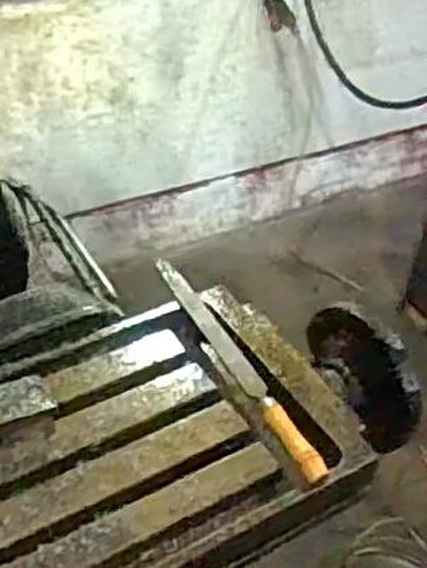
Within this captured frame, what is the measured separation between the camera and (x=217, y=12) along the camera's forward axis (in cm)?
180.7

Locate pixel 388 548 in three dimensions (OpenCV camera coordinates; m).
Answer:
(0.336, 0.507, 1.412)

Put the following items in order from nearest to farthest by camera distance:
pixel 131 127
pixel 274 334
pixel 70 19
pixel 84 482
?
pixel 84 482 < pixel 274 334 < pixel 70 19 < pixel 131 127

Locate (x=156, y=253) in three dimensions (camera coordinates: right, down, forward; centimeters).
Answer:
(-15.0, -7.8, 206.9)

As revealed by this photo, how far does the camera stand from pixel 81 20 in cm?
167.1

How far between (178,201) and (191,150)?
14.2 centimetres

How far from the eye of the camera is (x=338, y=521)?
4.714 feet

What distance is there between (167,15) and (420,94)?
2.275ft

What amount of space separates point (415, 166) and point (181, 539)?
2.35m

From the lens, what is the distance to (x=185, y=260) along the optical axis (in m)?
2.14

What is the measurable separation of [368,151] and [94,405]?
207.8 cm

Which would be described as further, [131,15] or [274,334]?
[131,15]

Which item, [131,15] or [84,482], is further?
[131,15]

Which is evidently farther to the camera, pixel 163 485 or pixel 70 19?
pixel 70 19

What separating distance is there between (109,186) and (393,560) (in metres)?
1.09

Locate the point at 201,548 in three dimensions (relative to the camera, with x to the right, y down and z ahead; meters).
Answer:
(-0.009, 0.189, 0.531)

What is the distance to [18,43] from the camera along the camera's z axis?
5.268ft

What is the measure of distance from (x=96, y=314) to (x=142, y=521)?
0.21 meters

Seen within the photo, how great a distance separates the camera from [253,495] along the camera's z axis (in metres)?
0.57

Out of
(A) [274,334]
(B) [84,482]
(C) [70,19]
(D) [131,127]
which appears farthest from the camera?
(D) [131,127]

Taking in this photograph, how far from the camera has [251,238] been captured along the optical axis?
7.027 feet

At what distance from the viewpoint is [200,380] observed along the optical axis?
64.6 centimetres

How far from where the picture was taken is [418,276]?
207.2 centimetres
